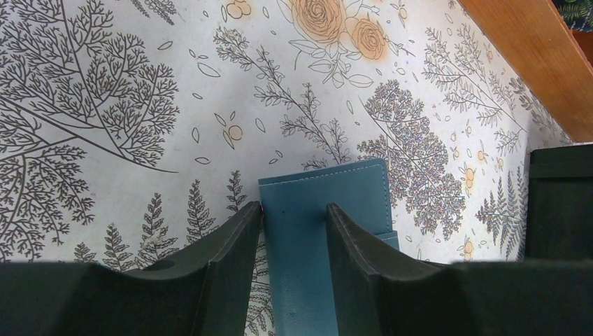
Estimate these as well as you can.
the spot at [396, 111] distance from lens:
8.2 inches
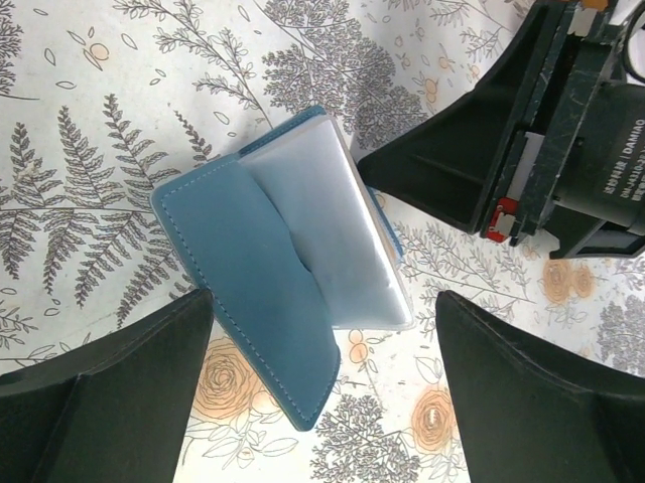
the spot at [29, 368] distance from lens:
3.3 inches
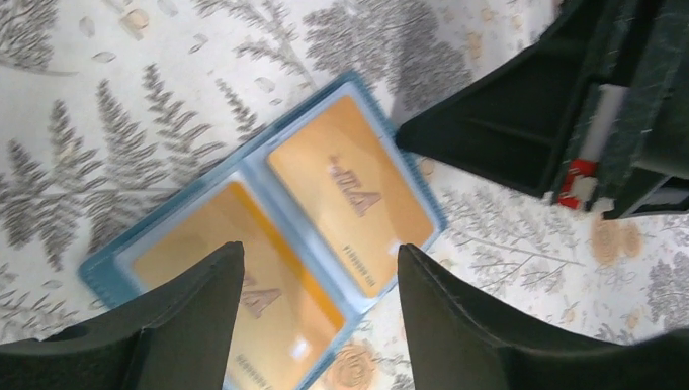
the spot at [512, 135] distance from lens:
7.8 inches
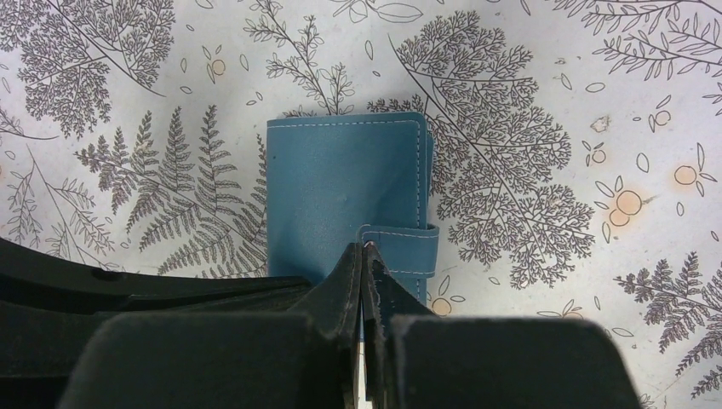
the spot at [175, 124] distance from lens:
7.5 inches
